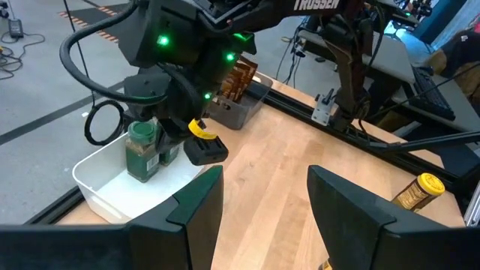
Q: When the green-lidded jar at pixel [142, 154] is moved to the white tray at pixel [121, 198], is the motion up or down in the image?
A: down
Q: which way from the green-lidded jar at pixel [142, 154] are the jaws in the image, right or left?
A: right
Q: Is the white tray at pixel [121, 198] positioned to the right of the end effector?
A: no
